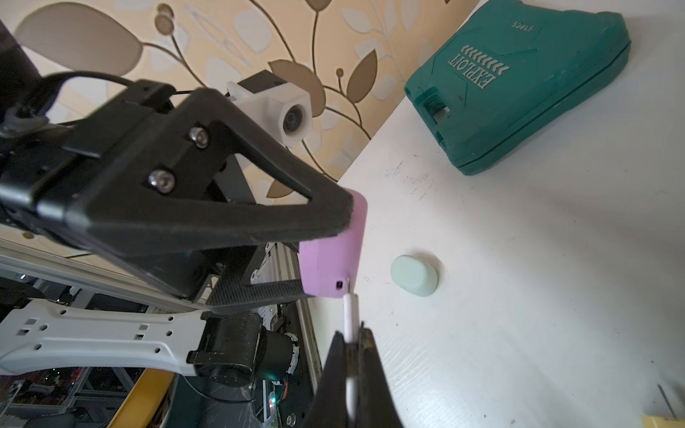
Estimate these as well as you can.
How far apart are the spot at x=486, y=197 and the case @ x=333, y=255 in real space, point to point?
260 millimeters
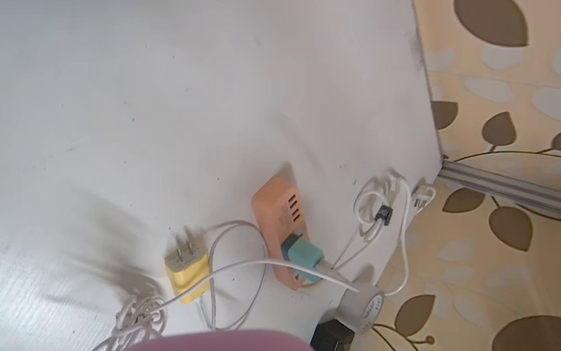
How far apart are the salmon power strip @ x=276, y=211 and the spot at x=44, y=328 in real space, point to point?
249 millimeters
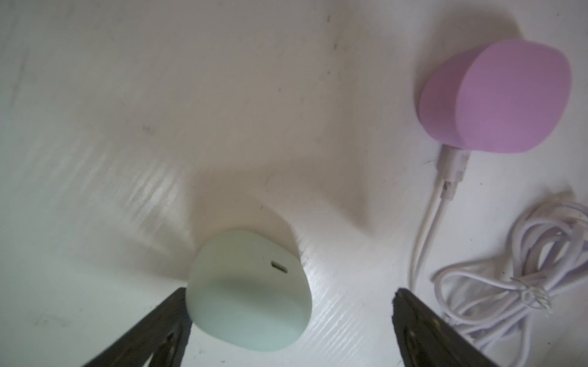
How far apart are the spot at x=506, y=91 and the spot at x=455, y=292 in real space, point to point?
132 millimeters
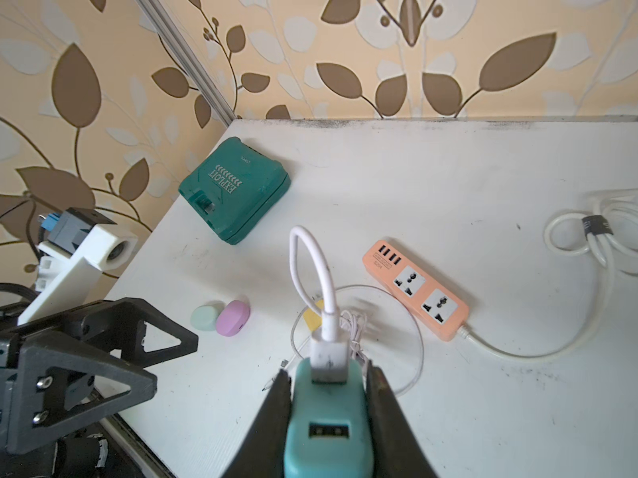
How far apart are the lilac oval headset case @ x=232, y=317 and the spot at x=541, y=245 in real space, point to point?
483 millimeters
